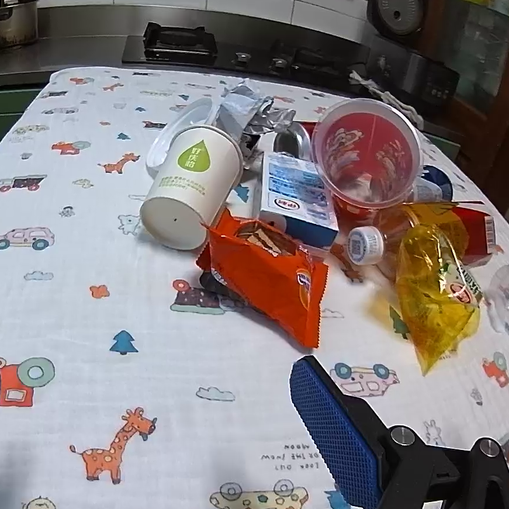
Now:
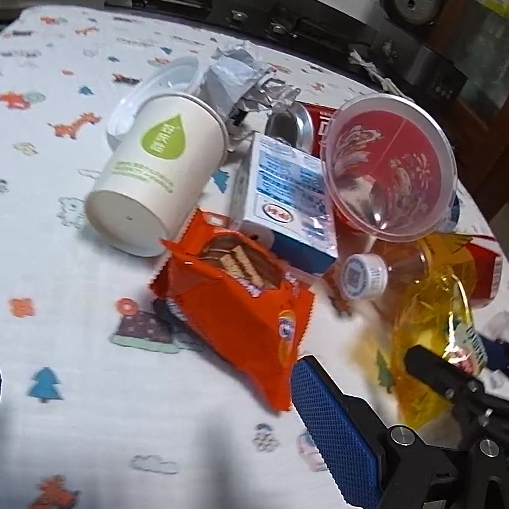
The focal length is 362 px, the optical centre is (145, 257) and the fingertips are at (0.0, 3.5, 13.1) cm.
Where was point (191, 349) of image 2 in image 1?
[233, 310]
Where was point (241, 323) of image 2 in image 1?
[267, 278]
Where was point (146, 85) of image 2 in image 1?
[173, 126]
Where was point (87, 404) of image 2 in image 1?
[156, 353]
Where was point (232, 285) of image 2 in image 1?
[256, 249]
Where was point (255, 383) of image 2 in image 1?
[285, 327]
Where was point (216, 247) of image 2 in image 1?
[243, 232]
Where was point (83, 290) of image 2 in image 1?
[144, 276]
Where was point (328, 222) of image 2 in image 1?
[328, 206]
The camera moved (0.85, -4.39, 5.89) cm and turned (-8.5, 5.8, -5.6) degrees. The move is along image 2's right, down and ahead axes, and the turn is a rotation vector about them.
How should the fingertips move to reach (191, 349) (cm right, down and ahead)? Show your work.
Match in image 1: (233, 310)
Lens distortion: small
With the camera's turn undone = (233, 310) rotated by (8.5, -5.8, 5.6) degrees = (191, 262)
Shift in y = 262 − 349 = -87 px
Pixels from centre = 262 − 257 = 5 px
Depth = (focal length × move down − pixels from centre × move ahead) ÷ shift = (362 × (-4.39) − 5 × 5.89) ÷ (-87) = (-1589.18 − 29.45) ÷ (-87) = -1618.63 ÷ (-87) = 18.6 cm
Right of the camera = (x − centre x) × depth ÷ focal length = (191 − 145) × 18.6 ÷ 362 = 2.4 cm
Down from the camera = (y − centre y) × depth ÷ focal length = (349 − 257) × 18.6 ÷ 362 = 4.7 cm
From the fingertips = (right, down, depth) − fingertips = (2.4, 4.7, 18.6) − (0.0, 3.5, 13.1) = (2.4, 1.2, 5.5) cm
Between the fingers? no
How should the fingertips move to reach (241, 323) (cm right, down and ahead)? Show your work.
Match in image 1: (267, 278)
Lens distortion: small
With the camera's turn undone = (267, 278) rotated by (8.5, -5.8, 5.6) degrees = (227, 234)
Shift in y = 234 − 323 = -89 px
Pixels from centre = 234 − 257 = -23 px
Depth = (focal length × move down − pixels from centre × move ahead) ÷ shift = (362 × (-4.39) − (-23) × 5.89) ÷ (-89) = (-1589.18 − (-135.47)) ÷ (-89) = -1453.71 ÷ (-89) = 16.3 cm
Right of the camera ≈ 4.5 cm
Down from the camera ≈ 3.1 cm
From the fingertips = (right, down, depth) − fingertips = (4.5, 3.1, 16.3) − (0.0, 3.5, 13.1) = (4.5, -0.4, 3.2) cm
Between the fingers? no
